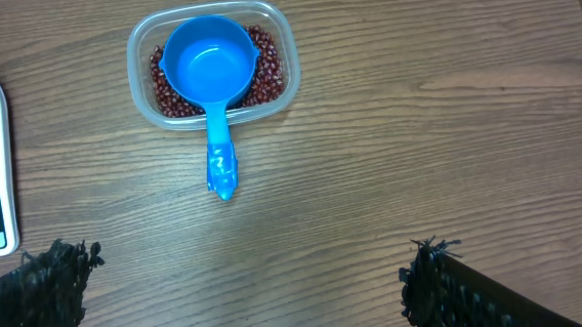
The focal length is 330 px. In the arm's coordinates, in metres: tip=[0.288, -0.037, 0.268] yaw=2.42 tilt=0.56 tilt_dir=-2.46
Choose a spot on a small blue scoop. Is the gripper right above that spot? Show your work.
Small blue scoop: at (208, 62)
Where the gripper would land: (226, 203)
Error right in the picture ≈ -0.022 m
Error up in the picture ≈ 0.151 m
Picture right, in the arm's axes = (cos(yaw), sin(yaw)) = (cos(2.42), sin(2.42)) = (-0.751, 0.661)
Picture up, in the arm's axes = (-sin(yaw), cos(yaw)) = (-0.661, -0.751)
Move = error right · picture right + error up · picture up = -0.022 · (-0.751, 0.661) + 0.151 · (-0.661, -0.751) = (-0.083, -0.128) m
New position = tip + move = (0.288, -0.037) + (-0.083, -0.128) = (0.205, -0.165) m
Length of the move = √((-0.083)² + (-0.128)²) = 0.153 m
Lined up (within 0.02 m)? 0.153 ≥ 0.02, so no
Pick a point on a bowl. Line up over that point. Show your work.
Bowl: at (251, 12)
Where the gripper would land: (226, 203)
Error right in the picture ≈ 0.021 m
Error up in the picture ≈ 0.193 m
Picture right, in the arm's axes = (cos(yaw), sin(yaw)) = (cos(2.42), sin(2.42)) = (-0.751, 0.661)
Picture up, in the arm's axes = (-sin(yaw), cos(yaw)) = (-0.661, -0.751)
Move = error right · picture right + error up · picture up = 0.021 · (-0.751, 0.661) + 0.193 · (-0.661, -0.751) = (-0.143, -0.131) m
New position = tip + move = (0.288, -0.037) + (-0.143, -0.131) = (0.145, -0.168) m
Length of the move = √((-0.143)² + (-0.131)²) = 0.194 m
Already lined up (within 0.02 m)? 0.194 ≥ 0.02, so no
